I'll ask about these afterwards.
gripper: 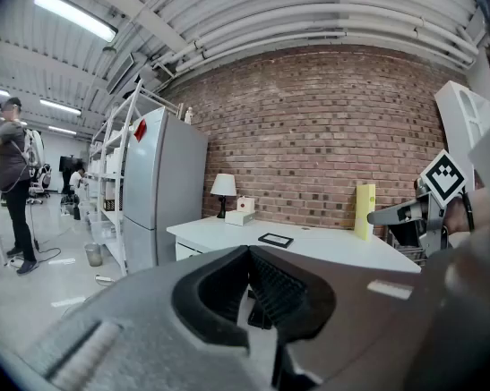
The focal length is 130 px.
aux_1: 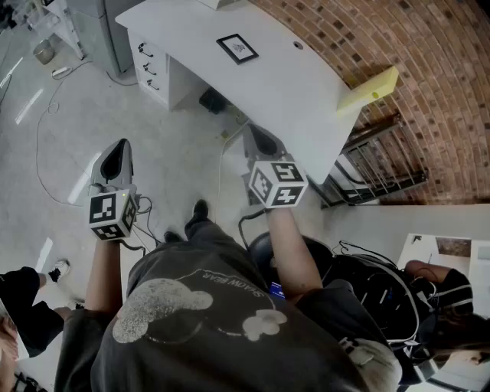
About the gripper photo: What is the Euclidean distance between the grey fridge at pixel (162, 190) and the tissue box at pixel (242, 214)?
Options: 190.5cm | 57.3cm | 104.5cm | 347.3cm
57.3cm
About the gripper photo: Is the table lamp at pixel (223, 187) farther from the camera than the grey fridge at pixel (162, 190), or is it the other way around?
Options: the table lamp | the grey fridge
the table lamp
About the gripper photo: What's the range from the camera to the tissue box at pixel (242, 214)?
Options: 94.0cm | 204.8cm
94.0cm
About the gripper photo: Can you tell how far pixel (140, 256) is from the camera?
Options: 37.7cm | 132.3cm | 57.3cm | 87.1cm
87.1cm
